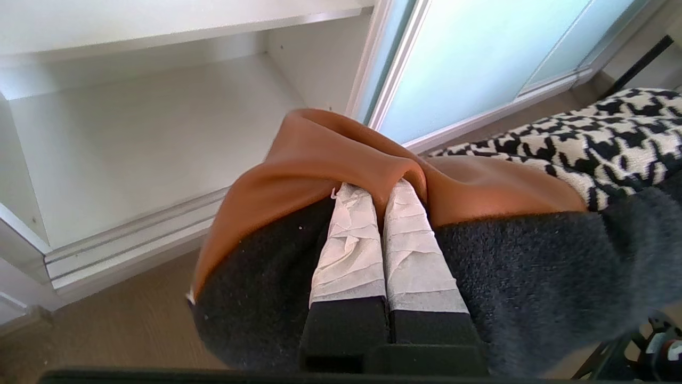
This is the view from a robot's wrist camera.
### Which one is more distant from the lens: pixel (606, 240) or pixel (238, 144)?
Pixel (238, 144)

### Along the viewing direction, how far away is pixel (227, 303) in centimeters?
Approx. 11.7 centimeters

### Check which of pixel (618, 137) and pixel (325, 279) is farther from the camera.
Pixel (618, 137)

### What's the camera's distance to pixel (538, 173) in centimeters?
Approx. 15.8 centimeters

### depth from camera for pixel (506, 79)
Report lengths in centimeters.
Approx. 110.5 centimeters

